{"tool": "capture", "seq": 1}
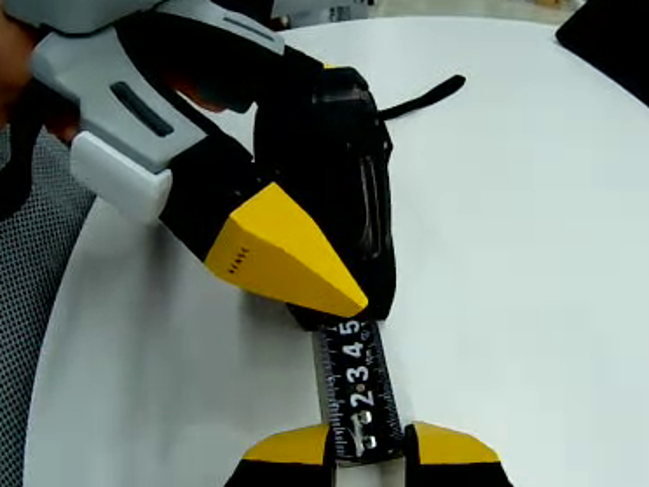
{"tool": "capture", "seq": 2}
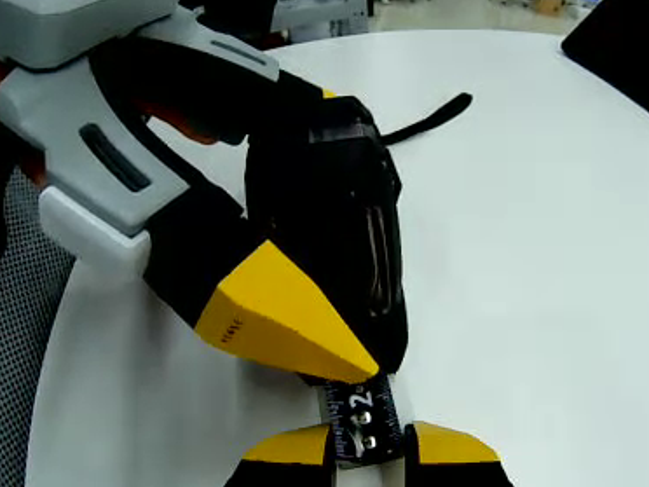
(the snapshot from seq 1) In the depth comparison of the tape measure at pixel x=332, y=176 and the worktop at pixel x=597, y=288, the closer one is the tape measure.
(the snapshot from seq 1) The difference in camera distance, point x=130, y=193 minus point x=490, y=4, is -97.6 inches.
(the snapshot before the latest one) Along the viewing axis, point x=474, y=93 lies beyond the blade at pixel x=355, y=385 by 5.8 inches.
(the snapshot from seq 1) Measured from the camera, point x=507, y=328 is 5.6 inches away.
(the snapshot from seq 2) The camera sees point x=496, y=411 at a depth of 4.7 inches.
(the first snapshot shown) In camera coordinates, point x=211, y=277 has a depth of 7.2 inches.
